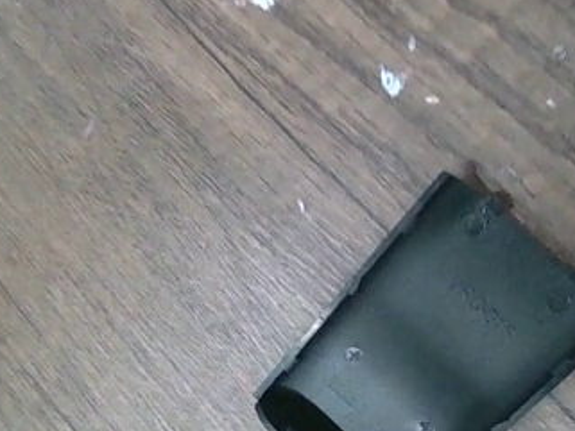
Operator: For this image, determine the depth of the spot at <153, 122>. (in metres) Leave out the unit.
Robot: 0.162
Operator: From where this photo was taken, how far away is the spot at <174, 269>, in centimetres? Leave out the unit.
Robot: 16.1
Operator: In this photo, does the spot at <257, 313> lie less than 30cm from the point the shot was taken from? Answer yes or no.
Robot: Yes
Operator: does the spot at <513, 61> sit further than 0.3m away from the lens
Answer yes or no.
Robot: No
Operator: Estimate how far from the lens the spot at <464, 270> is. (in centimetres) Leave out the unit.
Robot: 12.5
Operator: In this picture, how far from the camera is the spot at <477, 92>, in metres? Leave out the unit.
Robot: 0.128
